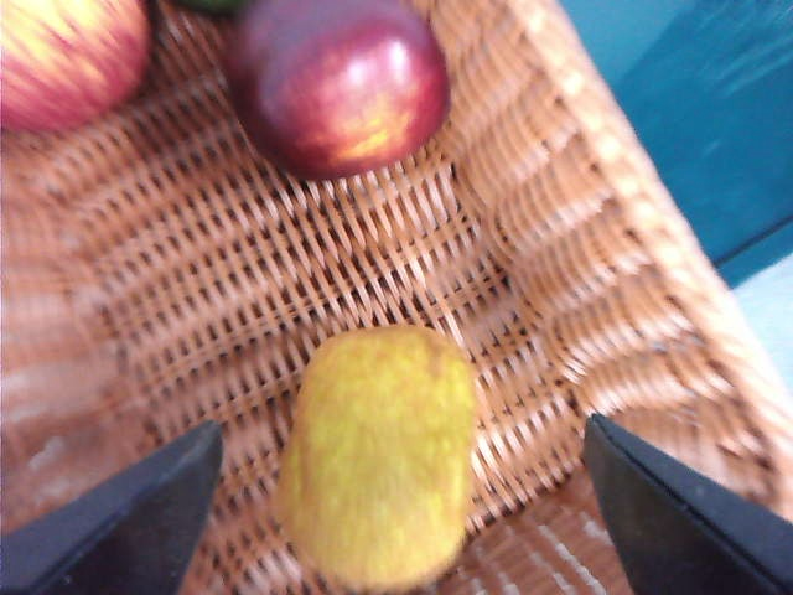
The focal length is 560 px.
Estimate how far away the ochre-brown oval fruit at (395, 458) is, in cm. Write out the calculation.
Physical span ≈ 5.0 cm
Edges: (285, 449), (471, 465)
Apparent span = √((471 - 285)² + (465 - 449)²) = 187 px
Depth = focal length · physical span / apparent span = 560 · 5.0 / 187 = 15.0 cm
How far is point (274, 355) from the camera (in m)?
0.193
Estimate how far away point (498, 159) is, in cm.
18.2
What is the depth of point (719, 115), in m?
0.224
